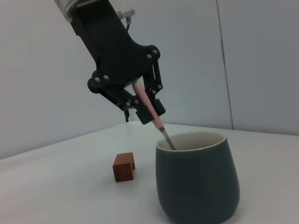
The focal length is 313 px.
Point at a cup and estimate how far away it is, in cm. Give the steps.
Pixel: (198, 185)
Endpoints: (156, 185), (236, 174)
Apparent size = sqrt((236 - 156)^2 + (185 - 174)^2) = 81 px
Physical size ≈ 9.4 cm
Distance = focal length * physical size / apparent size = 313 * 9.4 / 81 = 36.3 cm
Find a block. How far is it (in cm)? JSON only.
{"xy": [123, 166], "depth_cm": 54.2}
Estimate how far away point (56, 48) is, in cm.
93.1
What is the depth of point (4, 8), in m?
0.842
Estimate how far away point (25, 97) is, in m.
0.894
